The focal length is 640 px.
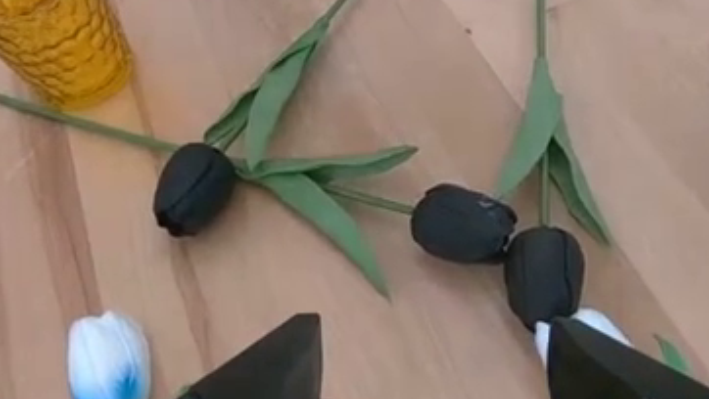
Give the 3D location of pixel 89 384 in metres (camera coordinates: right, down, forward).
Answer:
(-0.107, 0.075, 0.257)

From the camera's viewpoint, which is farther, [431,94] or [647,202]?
[431,94]

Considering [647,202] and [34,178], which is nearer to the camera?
[647,202]

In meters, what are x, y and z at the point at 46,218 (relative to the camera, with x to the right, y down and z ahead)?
(-0.164, 0.010, 0.342)

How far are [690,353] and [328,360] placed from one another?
15.5 cm

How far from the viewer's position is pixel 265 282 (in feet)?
1.00

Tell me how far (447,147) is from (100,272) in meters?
0.19

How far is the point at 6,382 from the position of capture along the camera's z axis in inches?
11.64

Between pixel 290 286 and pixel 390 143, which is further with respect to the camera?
pixel 390 143

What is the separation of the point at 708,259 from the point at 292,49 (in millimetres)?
242

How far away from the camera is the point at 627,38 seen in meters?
0.35

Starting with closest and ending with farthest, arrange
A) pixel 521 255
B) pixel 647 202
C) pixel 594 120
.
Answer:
pixel 521 255 < pixel 647 202 < pixel 594 120

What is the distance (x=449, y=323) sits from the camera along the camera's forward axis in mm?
281

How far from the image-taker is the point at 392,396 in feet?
0.88

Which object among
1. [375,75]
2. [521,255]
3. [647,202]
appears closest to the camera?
[521,255]

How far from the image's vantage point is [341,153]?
33.7 cm

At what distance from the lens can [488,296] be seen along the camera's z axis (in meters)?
0.28

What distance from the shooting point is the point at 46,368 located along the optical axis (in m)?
0.30

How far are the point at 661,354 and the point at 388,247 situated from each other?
5.07 inches

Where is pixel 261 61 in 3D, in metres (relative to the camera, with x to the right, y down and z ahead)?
(-0.054, -0.081, 0.381)

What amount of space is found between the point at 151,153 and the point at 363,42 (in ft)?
0.45

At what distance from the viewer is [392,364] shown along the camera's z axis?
0.901ft

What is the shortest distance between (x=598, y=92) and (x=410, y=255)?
13.8cm
